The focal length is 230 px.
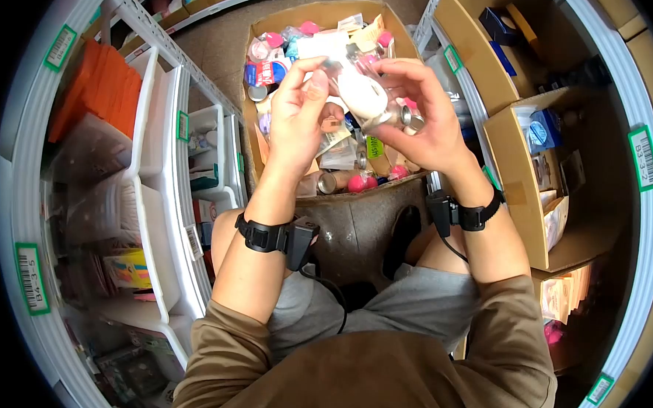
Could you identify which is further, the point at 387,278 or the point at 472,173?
the point at 387,278

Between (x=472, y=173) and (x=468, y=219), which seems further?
(x=468, y=219)

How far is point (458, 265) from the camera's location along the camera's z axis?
1.105 ft

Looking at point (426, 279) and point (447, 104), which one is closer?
point (447, 104)

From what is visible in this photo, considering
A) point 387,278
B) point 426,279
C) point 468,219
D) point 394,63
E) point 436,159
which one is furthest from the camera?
point 387,278

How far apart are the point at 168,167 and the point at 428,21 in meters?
0.739

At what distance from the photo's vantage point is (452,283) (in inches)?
13.40

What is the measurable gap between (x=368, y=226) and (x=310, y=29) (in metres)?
0.735

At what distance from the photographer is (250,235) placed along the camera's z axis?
26.5 centimetres

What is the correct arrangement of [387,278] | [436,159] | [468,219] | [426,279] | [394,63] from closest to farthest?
1. [394,63]
2. [436,159]
3. [468,219]
4. [426,279]
5. [387,278]

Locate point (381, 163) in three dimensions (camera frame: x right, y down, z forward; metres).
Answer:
(0.136, -0.100, 0.544)

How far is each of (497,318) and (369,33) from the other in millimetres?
716

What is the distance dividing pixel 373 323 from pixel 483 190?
1.108 feet

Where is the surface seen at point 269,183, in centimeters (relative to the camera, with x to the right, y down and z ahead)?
(-6.4, -2.3, 25.0)

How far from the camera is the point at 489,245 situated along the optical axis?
0.824 ft

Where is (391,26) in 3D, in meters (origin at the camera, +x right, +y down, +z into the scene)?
(0.183, -0.526, 0.502)

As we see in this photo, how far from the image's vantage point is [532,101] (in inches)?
9.26

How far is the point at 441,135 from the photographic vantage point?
0.199 m

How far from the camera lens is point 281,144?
0.737 feet

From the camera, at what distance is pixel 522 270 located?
0.799ft

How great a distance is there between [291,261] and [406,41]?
1.992ft

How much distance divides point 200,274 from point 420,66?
502 mm

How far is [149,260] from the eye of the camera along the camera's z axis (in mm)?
288
